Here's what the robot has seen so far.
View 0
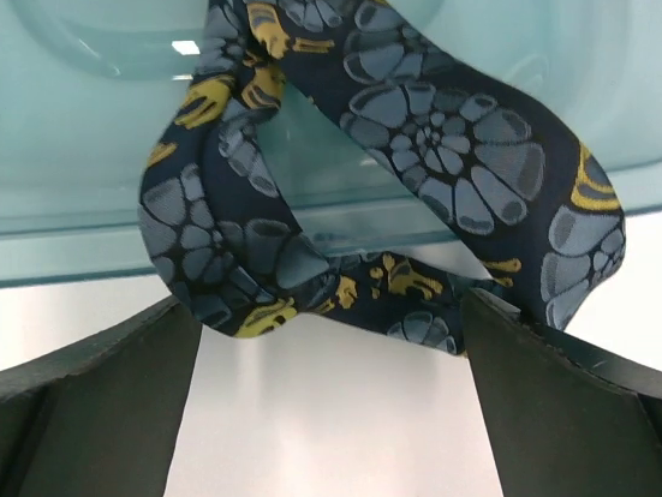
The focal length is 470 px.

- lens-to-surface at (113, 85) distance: 0.189 meters.
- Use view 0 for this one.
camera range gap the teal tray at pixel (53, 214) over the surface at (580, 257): 0.075 meters.
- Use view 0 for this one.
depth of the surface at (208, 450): 0.194 meters.
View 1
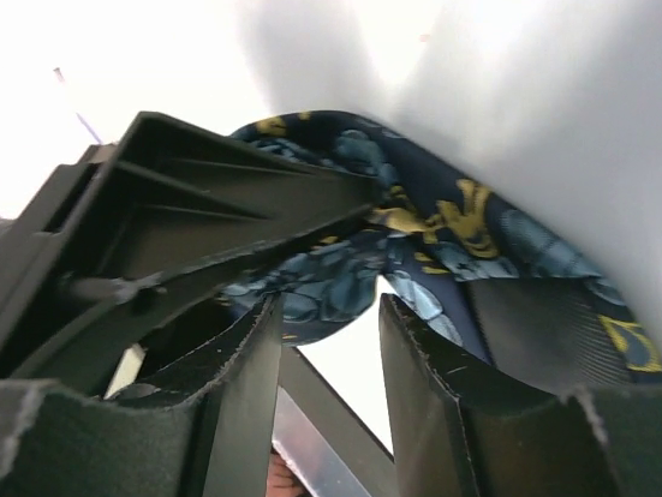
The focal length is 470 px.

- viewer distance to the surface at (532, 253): 0.116 meters.
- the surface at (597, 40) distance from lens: 0.088 meters.
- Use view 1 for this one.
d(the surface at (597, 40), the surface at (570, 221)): 0.042 meters.
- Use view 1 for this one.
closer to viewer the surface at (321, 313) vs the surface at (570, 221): The surface at (570, 221).
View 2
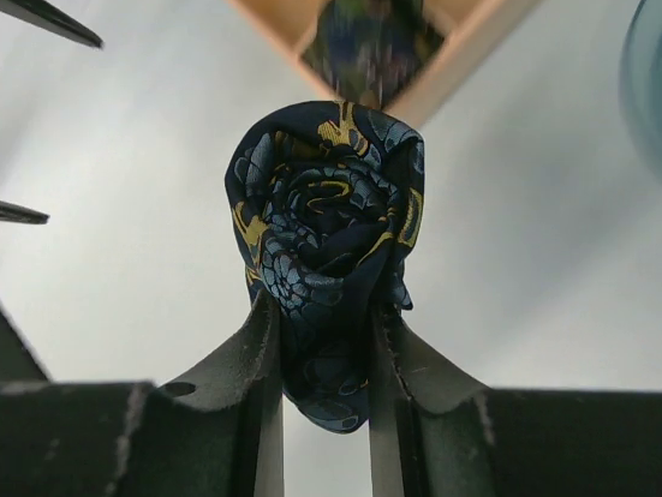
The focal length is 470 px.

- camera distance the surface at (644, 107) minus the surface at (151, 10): -0.131 meters.
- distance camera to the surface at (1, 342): 0.499 meters.
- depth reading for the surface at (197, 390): 0.074 meters.
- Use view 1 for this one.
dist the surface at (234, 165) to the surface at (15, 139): 0.750 meters.
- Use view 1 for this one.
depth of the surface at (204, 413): 0.064 meters.
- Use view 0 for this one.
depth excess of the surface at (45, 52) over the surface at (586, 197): 0.076 meters.
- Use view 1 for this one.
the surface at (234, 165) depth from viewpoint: 0.148 meters.
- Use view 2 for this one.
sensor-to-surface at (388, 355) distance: 0.095 meters.
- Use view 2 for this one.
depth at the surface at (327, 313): 0.121 meters.
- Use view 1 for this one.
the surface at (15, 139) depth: 0.724 meters.
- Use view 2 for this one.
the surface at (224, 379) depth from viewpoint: 0.082 meters.
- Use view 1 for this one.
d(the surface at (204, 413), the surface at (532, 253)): 0.087 meters.
